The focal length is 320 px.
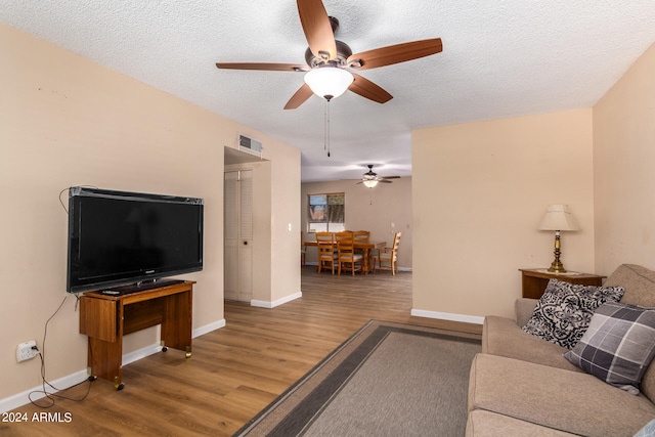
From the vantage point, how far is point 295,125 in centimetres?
395

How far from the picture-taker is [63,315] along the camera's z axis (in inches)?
90.0

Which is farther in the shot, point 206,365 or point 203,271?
point 203,271

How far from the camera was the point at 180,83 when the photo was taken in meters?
2.80

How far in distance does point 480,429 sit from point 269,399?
1.41 meters

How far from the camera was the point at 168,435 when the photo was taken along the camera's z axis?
1.76m

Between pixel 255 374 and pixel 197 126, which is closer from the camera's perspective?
pixel 255 374

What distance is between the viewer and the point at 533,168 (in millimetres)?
3600

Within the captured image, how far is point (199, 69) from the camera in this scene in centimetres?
254

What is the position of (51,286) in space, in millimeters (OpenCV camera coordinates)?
(-1898, 465, 2225)

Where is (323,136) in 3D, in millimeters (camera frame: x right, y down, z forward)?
(-49, -1126, 4445)

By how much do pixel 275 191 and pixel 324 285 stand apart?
2.33 meters

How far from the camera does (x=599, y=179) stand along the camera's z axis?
126 inches

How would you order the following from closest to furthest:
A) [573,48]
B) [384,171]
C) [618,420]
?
[618,420]
[573,48]
[384,171]

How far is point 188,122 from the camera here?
10.6 feet

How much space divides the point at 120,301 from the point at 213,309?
142cm

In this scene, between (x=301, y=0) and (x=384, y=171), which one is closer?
(x=301, y=0)

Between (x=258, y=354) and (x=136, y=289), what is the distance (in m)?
1.16

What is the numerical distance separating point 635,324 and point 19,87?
3.69 m

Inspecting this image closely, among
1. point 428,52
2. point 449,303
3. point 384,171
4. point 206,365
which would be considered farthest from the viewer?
point 384,171

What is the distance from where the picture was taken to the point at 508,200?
372 centimetres

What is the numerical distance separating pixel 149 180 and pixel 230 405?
78.1 inches

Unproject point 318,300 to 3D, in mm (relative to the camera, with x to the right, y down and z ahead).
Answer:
(-132, 1247, 4922)
